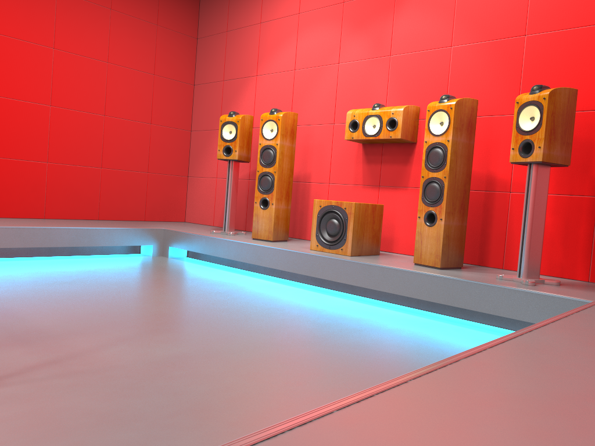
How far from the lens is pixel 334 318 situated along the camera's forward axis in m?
2.67

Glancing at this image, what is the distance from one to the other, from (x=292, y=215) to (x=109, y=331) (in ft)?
8.67

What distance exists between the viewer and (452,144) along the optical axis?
3027mm

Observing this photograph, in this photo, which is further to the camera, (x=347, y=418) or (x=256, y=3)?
(x=256, y=3)

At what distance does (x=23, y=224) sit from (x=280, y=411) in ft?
10.6

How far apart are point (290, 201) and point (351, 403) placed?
10.9 feet

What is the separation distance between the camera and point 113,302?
8.67 ft

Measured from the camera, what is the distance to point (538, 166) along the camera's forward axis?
108 inches

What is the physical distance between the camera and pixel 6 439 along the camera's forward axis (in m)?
1.19

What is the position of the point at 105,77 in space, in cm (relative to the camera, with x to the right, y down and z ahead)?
(-182, -138, 488)

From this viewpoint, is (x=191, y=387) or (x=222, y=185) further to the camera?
(x=222, y=185)

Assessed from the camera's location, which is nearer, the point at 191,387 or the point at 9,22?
the point at 191,387

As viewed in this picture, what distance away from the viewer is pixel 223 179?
5260 millimetres

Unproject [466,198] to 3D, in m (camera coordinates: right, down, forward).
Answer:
(1.04, -0.15, 3.16)

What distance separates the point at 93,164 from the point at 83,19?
1312 mm

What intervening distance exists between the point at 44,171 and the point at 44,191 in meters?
0.18

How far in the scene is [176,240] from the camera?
4.44 metres

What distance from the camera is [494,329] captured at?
8.88ft

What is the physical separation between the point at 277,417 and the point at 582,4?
3015mm

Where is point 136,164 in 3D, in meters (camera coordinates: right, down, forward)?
(-1.63, -0.59, 5.20)

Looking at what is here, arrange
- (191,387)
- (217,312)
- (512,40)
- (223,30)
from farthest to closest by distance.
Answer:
(223,30) > (512,40) > (217,312) > (191,387)

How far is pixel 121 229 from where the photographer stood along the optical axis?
14.0ft

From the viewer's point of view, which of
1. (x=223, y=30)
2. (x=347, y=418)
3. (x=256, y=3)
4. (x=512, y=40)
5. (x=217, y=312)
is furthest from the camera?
(x=223, y=30)
